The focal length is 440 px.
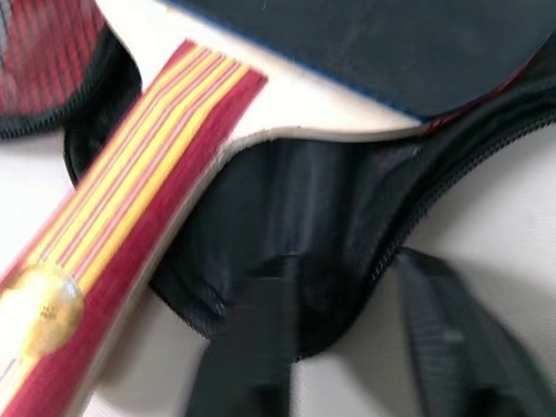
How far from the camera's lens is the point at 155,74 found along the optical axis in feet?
0.37

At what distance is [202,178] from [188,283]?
25mm

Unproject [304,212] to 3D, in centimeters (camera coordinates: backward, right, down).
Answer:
(-10.3, 0.6, 0.1)

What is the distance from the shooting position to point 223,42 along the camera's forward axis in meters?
0.11

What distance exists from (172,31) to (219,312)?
70 mm

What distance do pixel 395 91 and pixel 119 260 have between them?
7.4cm

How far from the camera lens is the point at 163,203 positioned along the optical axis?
0.344 ft

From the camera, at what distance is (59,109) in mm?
126

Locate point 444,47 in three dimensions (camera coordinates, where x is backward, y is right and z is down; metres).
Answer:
(-0.103, 0.040, -0.038)

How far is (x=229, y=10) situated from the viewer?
0.11 metres

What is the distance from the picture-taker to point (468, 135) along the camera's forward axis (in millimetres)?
100

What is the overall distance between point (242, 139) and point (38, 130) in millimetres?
64

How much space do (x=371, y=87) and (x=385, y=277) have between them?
0.153ft

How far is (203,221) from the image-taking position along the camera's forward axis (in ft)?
0.34

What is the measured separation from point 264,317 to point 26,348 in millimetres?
52

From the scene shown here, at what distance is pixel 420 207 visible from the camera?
0.321 ft

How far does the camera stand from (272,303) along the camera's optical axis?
0.244ft

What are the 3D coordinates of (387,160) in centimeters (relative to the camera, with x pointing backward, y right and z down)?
(-10.2, 2.6, -1.1)
